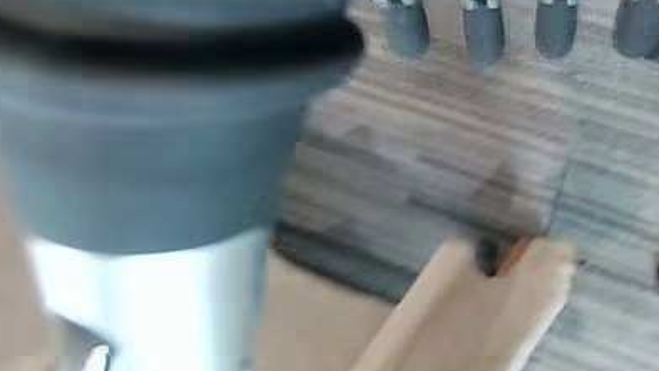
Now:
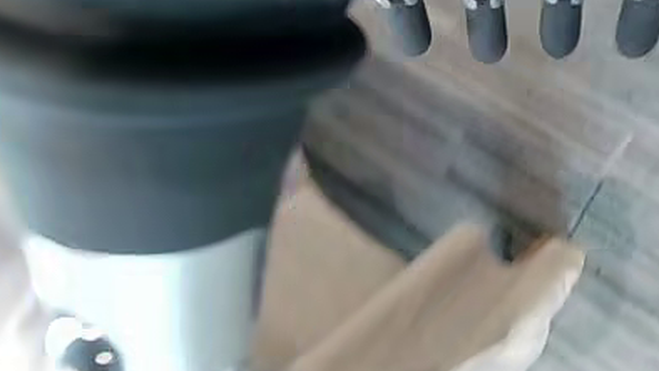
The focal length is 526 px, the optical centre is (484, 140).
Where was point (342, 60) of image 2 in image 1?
on the gripper
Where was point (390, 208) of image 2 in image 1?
[358, 247]
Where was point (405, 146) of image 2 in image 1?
[358, 180]
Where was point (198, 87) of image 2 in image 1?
on the gripper
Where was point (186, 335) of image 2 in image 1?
on the gripper
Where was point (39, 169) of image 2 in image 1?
on the gripper
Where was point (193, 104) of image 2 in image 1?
on the gripper
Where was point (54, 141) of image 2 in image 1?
on the gripper
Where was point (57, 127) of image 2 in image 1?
on the gripper
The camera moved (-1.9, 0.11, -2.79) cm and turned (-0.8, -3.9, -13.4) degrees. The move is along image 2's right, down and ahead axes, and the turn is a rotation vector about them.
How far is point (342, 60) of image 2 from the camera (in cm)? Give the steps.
Same point in image 1: it moves with the camera, so can't triangulate
Depth by eye ≈ 6.7 cm
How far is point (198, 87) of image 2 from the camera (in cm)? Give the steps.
Same point in image 1: it moves with the camera, so can't triangulate
Depth by eye ≈ 5.5 cm
